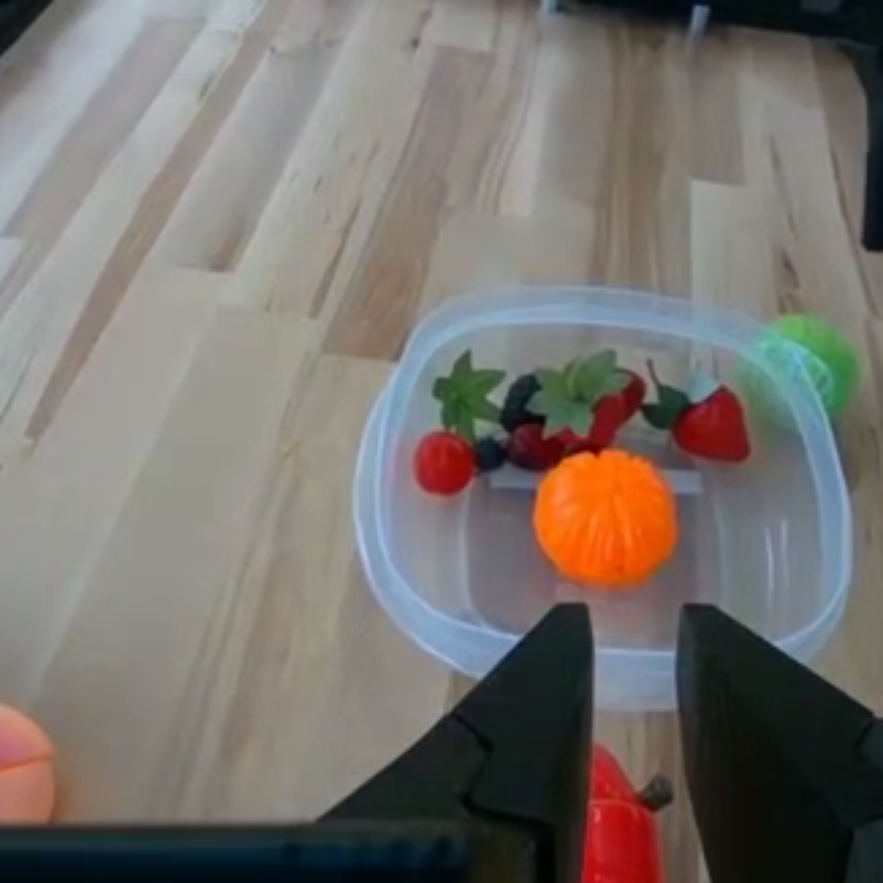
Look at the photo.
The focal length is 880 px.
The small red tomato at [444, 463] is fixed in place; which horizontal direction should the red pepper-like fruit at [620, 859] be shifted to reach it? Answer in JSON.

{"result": "left"}

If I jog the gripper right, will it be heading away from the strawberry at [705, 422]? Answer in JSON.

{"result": false}

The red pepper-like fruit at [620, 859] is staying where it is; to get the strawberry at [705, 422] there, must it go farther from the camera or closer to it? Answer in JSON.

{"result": "closer"}

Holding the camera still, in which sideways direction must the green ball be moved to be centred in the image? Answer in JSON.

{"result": "left"}

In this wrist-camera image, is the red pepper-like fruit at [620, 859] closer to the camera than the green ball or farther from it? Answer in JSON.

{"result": "closer"}

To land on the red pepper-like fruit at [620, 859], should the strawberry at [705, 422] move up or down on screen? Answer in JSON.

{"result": "down"}

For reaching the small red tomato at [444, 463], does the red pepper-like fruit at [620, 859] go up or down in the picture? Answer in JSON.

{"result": "up"}

